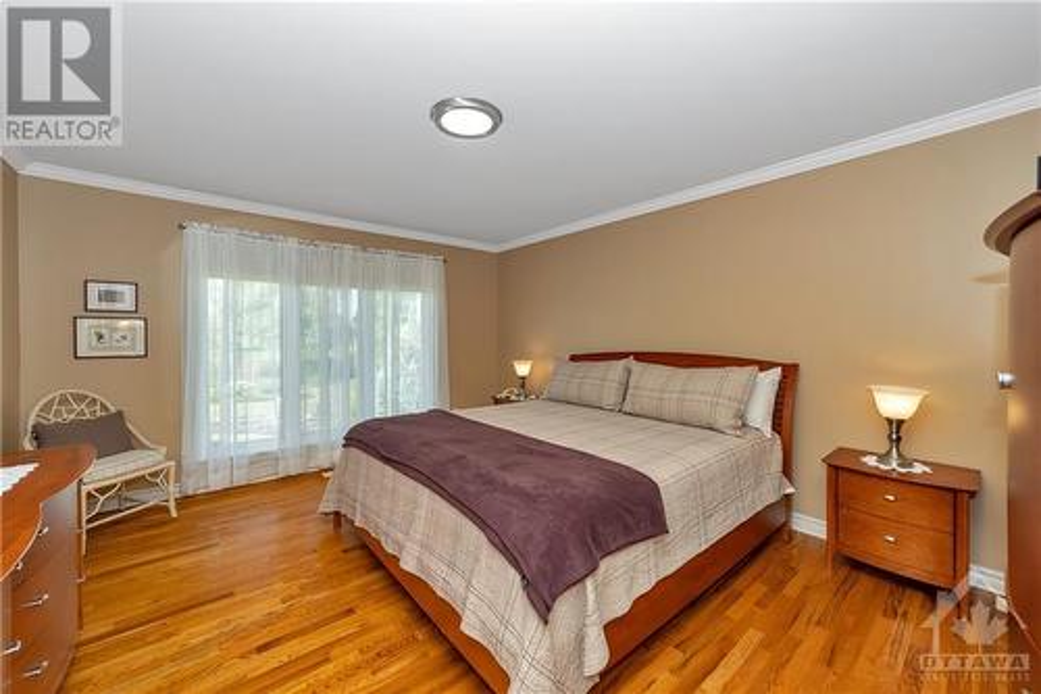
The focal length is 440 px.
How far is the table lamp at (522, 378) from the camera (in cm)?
462.9
